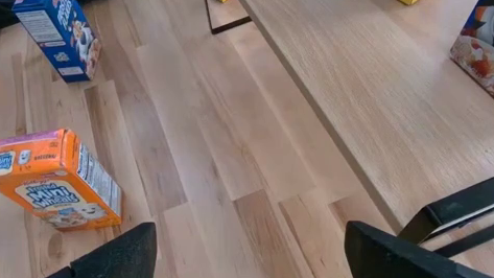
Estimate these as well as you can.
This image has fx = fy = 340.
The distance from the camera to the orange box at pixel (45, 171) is 0.274 m.
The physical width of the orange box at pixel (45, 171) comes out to 0.132 m.
